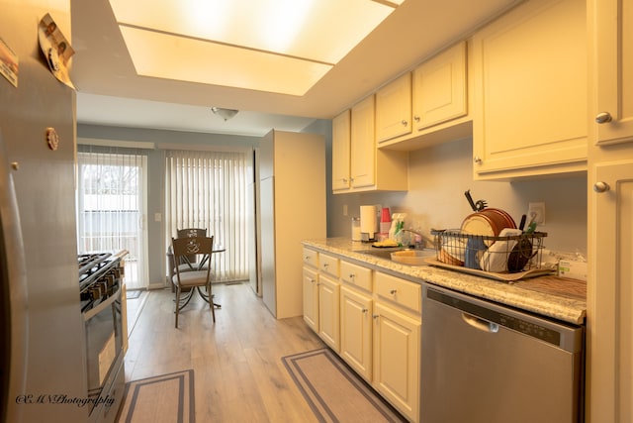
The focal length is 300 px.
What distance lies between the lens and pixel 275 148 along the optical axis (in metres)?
3.24

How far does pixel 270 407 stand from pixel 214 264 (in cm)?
334

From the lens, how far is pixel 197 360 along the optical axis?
2436 mm

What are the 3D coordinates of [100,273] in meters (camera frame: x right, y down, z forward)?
(-1.09, 0.31, 1.50)

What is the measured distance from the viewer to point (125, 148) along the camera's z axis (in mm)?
4406

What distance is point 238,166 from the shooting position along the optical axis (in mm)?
4938

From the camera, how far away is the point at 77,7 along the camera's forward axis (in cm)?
141

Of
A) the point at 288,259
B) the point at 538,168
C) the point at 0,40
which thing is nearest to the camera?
the point at 0,40

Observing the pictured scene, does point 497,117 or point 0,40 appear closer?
point 0,40

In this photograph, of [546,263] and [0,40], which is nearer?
[0,40]

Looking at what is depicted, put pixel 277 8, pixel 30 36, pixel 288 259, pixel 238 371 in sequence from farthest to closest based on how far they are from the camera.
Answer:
1. pixel 288 259
2. pixel 238 371
3. pixel 277 8
4. pixel 30 36

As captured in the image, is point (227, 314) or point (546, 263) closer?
point (546, 263)

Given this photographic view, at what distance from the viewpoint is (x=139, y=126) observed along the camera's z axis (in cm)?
444

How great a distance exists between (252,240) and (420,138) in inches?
126

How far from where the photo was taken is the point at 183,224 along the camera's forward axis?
15.4 ft

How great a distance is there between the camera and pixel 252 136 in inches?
201

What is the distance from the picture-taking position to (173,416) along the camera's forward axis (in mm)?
1780

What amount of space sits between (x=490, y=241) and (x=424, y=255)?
752mm

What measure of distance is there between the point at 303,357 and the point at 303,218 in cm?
146

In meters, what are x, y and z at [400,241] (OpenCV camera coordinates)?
(0.67, 0.24, 2.40)

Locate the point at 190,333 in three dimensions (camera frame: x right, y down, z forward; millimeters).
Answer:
(-1254, 1210, 2963)

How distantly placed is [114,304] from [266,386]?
3.68 ft

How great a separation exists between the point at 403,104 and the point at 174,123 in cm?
349
